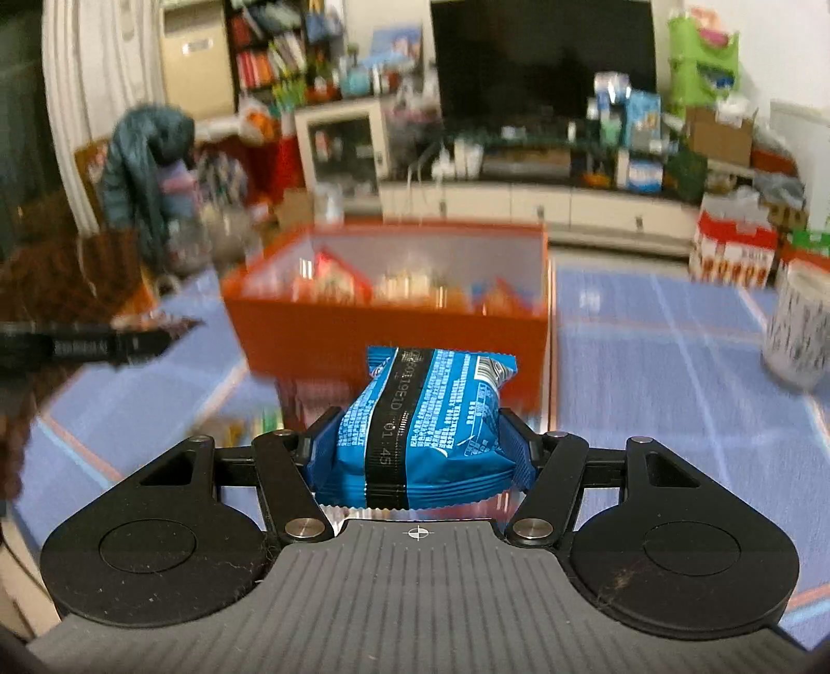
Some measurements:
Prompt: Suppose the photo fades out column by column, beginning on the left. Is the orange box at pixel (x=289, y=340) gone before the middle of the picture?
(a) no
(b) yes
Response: b

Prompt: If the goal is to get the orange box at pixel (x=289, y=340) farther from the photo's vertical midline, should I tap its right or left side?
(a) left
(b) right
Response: b

